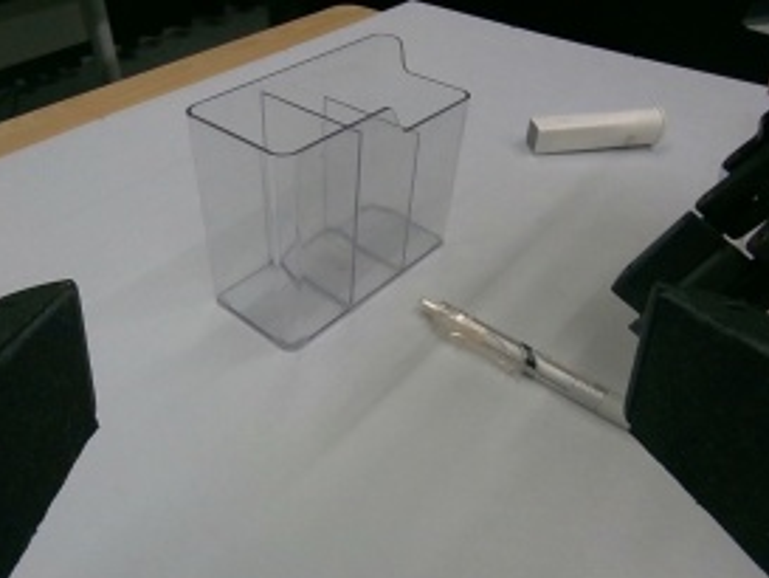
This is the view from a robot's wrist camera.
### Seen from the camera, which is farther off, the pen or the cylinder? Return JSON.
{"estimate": "cylinder"}

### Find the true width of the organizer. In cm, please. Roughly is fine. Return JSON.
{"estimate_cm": 13}

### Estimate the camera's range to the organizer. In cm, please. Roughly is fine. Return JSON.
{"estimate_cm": 24}

